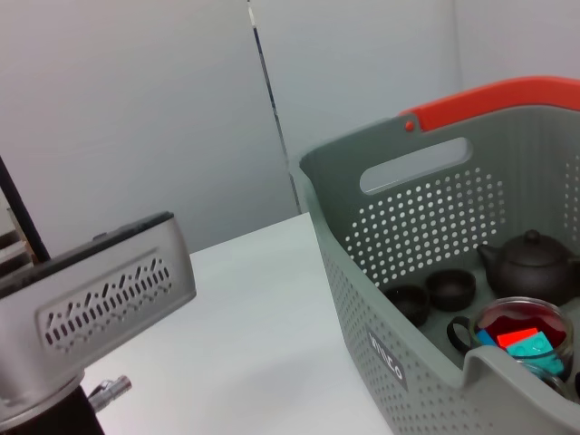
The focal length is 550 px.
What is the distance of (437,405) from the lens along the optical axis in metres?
0.295

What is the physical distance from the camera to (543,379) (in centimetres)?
39.0

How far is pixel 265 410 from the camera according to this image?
18.63 inches

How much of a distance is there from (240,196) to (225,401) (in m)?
0.411

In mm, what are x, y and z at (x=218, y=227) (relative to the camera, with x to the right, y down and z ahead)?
(-121, 11, 867)

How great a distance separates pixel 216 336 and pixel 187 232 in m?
0.307

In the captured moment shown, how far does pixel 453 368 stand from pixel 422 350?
2.2cm

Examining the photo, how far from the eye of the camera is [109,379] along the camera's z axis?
562 millimetres

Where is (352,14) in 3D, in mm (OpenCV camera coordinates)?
(80, -285, 766)

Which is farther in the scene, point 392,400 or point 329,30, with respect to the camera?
point 329,30

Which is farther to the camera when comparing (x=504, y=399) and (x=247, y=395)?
(x=247, y=395)

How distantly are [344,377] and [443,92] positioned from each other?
517mm

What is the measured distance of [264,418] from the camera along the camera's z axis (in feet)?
1.530

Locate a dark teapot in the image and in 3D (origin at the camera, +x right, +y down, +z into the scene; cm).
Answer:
(529, 264), at (20.9, 3.9, 49.3)

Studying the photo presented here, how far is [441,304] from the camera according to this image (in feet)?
1.711

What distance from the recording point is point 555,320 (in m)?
0.440

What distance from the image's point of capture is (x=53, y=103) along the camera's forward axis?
739 mm

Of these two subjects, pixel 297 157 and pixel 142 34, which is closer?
pixel 297 157
